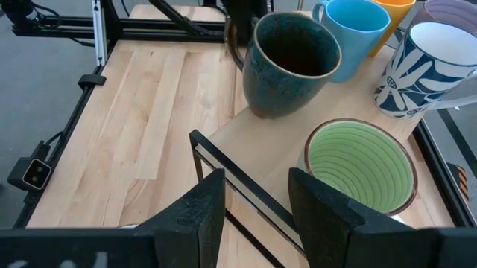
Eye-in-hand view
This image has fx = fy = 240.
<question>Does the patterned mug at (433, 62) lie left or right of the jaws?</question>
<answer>Right.</answer>
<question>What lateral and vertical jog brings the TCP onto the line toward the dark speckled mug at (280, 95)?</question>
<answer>Right: 3.7cm / up: 0.4cm.</answer>
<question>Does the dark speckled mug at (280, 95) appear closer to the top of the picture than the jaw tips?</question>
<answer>Yes.</answer>
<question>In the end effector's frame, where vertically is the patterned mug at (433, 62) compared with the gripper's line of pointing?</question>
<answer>Up: 3.8cm.</answer>
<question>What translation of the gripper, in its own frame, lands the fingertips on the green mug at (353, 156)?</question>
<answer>Right: 10.2cm / down: 4.4cm / forward: 11.3cm.</answer>
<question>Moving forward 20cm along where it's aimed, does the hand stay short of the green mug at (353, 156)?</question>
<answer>No.</answer>
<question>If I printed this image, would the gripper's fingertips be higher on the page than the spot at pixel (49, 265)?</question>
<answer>Yes.</answer>
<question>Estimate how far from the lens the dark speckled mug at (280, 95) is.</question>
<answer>26.2cm.</answer>
